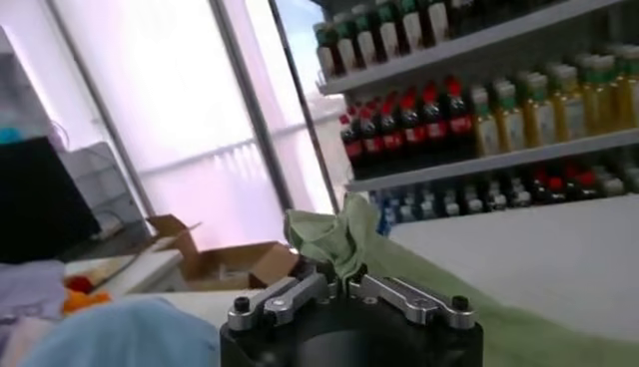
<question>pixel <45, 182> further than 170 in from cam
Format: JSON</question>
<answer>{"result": false}</answer>
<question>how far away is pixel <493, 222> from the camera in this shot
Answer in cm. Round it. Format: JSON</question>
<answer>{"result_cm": 52}</answer>
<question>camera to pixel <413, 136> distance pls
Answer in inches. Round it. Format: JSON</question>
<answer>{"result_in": 42}</answer>
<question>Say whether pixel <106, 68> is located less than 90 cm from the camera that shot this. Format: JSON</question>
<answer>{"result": false}</answer>
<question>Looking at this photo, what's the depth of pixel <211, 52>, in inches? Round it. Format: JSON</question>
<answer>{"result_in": 79}</answer>
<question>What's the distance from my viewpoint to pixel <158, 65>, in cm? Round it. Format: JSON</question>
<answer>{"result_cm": 218}</answer>
